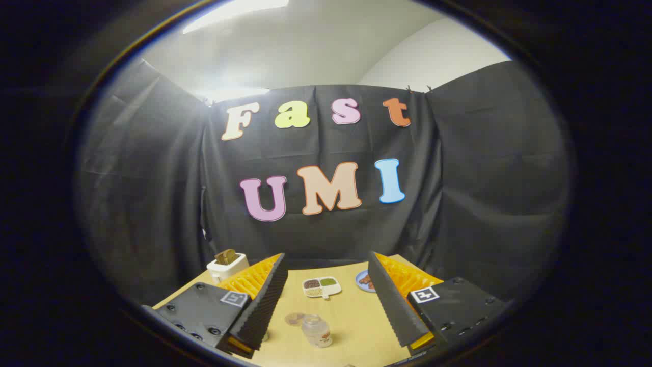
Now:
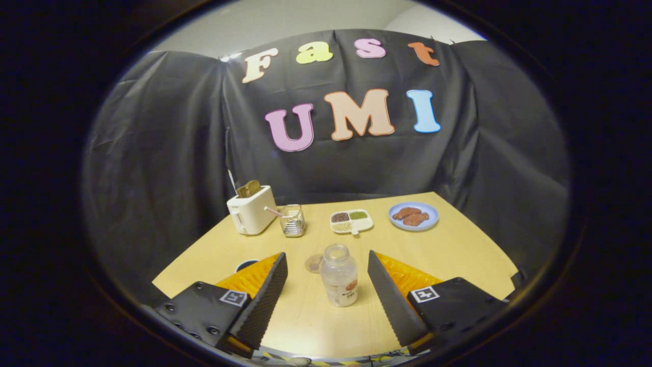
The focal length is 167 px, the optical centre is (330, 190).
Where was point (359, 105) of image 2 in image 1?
[330, 180]
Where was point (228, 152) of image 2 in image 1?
[204, 212]
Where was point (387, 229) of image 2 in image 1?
[354, 292]
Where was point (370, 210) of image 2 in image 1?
[338, 277]
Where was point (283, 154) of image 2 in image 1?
[257, 222]
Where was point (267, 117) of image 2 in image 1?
[242, 184]
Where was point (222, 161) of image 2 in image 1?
[197, 221]
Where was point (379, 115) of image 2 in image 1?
[347, 190]
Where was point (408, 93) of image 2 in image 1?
[376, 163]
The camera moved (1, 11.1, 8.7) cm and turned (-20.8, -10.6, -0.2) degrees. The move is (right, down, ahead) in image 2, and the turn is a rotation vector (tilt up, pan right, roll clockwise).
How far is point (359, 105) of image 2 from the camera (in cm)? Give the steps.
Match in image 1: (330, 180)
Lens distortion: too large to triangulate
Estimated depth ≈ 78.5 cm
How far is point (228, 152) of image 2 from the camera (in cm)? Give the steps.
Match in image 1: (204, 212)
Lens distortion: too large to triangulate
Estimated depth ≈ 99.6 cm
